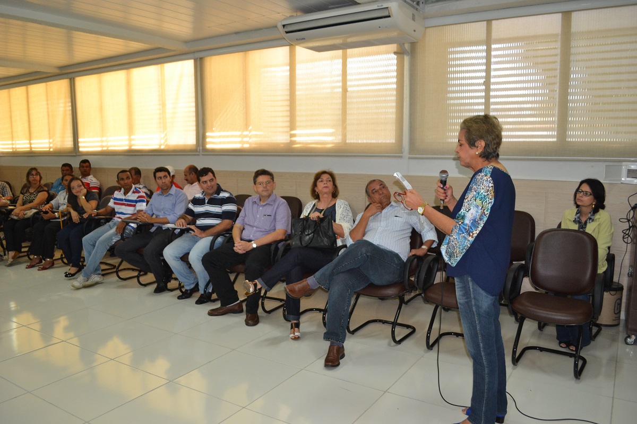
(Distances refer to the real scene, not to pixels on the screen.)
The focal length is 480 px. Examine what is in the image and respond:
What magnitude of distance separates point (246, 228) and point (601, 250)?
9.99 ft

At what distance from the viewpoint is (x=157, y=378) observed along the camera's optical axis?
3.21 m

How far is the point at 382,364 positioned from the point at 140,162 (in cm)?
567

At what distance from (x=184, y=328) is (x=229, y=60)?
3795 millimetres

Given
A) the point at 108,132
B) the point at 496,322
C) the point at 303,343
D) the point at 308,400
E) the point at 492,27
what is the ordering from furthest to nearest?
the point at 108,132, the point at 492,27, the point at 303,343, the point at 308,400, the point at 496,322

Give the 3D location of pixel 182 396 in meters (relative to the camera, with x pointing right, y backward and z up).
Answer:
(-0.84, -2.98, -1.14)

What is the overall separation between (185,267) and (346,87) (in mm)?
2654

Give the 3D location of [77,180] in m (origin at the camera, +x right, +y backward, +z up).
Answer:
(-2.95, -5.93, 0.38)

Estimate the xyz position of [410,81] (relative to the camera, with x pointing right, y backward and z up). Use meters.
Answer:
(0.95, -5.04, 1.36)

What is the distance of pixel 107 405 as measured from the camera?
2.88 metres

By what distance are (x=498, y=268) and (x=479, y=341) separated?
14.8 inches

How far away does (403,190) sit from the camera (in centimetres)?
515

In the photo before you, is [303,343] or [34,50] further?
[34,50]

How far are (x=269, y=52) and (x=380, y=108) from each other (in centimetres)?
174

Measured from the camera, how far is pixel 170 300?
4.93 meters

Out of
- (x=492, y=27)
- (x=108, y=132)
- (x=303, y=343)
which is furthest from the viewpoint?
(x=108, y=132)

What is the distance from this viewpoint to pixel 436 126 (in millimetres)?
4930

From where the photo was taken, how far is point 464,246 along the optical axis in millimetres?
2270

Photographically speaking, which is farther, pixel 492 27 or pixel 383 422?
pixel 492 27

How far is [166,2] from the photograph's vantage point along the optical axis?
15.6 feet

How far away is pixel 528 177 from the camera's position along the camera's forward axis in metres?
4.52

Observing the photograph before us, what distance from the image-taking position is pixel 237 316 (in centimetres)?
440

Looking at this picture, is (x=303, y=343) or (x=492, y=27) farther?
(x=492, y=27)
